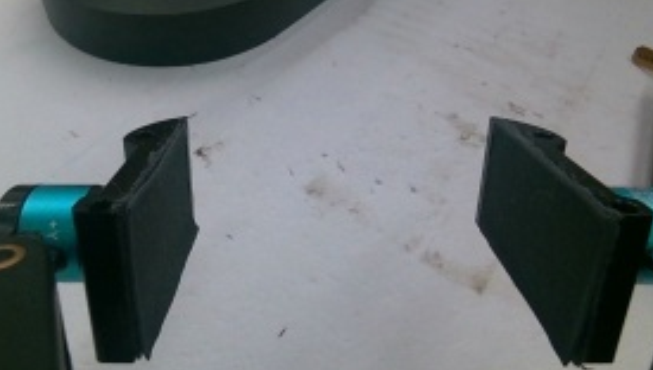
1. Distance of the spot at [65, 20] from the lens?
0.239 m
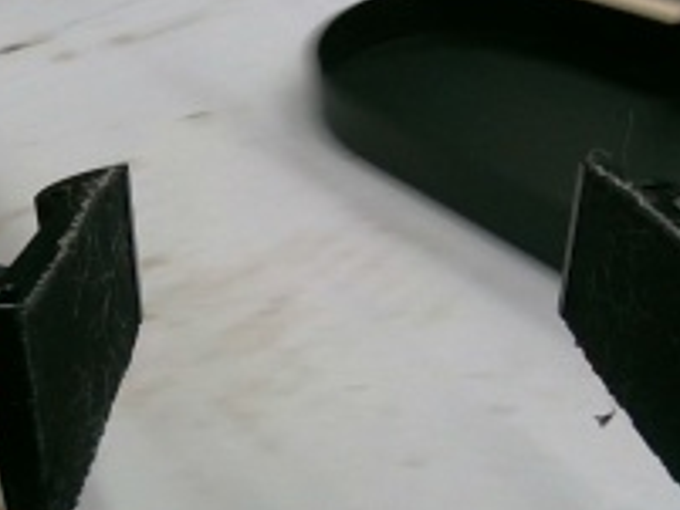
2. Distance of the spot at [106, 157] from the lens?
0.343 m
